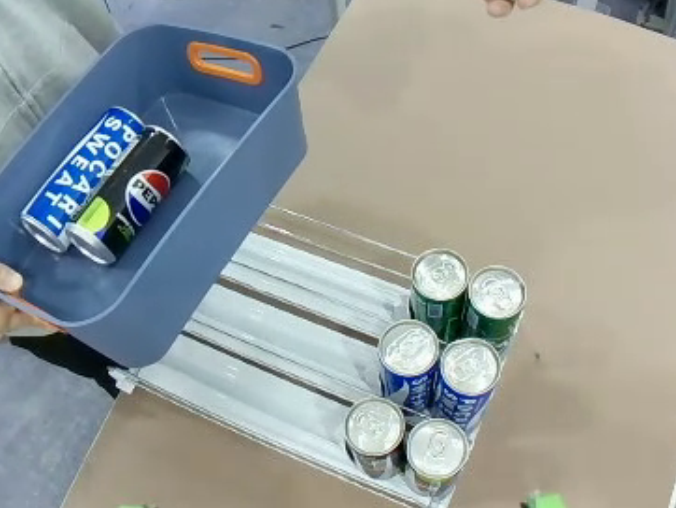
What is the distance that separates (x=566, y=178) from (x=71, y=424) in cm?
138.1

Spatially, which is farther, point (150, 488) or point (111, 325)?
point (150, 488)

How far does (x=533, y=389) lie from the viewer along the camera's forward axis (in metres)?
0.679

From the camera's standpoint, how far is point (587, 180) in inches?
31.49

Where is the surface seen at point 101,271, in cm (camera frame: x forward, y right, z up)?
(53.5, -19.6, -1.3)

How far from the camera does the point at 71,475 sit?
1.549m

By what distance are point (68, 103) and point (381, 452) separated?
40.3 cm

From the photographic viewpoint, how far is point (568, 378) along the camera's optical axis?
0.681 m

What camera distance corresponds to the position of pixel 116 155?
21.37 inches

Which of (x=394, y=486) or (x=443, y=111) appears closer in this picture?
(x=394, y=486)

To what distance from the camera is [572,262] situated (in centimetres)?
74.7

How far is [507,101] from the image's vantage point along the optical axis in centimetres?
86.8

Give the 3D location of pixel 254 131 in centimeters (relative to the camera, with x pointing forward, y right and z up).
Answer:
(50.5, -6.3, 9.4)

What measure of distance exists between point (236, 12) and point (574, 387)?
204.8 centimetres

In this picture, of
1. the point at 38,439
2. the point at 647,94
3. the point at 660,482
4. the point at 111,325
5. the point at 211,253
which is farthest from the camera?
the point at 38,439

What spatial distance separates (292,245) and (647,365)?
427 millimetres

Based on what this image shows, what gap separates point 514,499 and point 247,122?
0.448 metres

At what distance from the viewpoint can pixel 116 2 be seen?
8.010 feet

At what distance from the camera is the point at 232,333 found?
73.2 centimetres

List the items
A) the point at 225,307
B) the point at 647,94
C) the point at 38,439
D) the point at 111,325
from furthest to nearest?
the point at 38,439 → the point at 647,94 → the point at 225,307 → the point at 111,325

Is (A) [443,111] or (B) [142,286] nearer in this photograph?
(B) [142,286]

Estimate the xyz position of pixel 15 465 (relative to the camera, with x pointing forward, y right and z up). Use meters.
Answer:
(1.568, -0.851, -0.544)

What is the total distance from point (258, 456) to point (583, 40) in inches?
28.87
